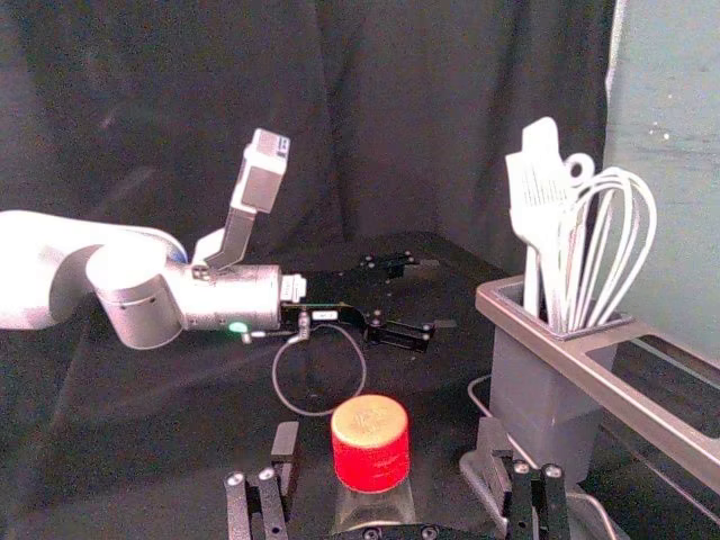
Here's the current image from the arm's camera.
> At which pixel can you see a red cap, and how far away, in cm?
(370, 443), 15 cm
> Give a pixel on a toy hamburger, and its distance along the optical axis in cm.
No toy hamburger visible.
